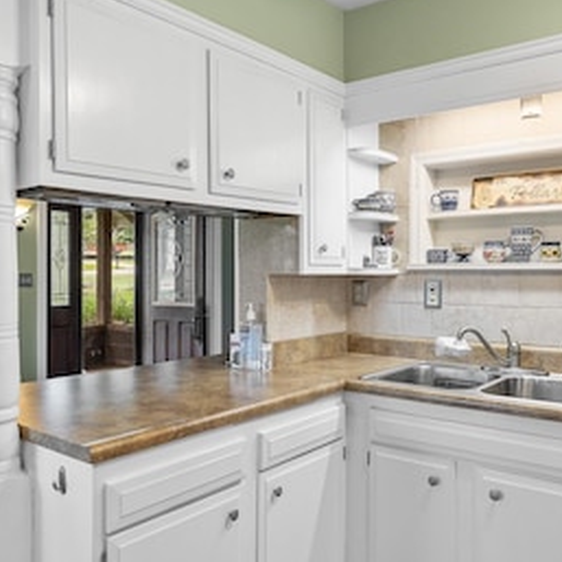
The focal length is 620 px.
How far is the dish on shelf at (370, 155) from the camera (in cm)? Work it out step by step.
Opposite edges: (347, 152), (398, 159)
Actual size ≈ 25.8 cm
Apparent size = √((398 - 347)² + (159 - 152)²) = 51 px
Distance from the camera = focal length × actual size / apparent size = 620 × 25.8 / 51 = 313.6 cm
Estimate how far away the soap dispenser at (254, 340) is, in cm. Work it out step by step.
Opposite edges: (253, 303), (252, 370)
Actual size ≈ 29.3 cm
Apparent size = √((253 - 252)² + (370 - 303)²) = 67 px
Distance from the camera = focal length × actual size / apparent size = 620 × 29.3 / 67 = 271.1 cm
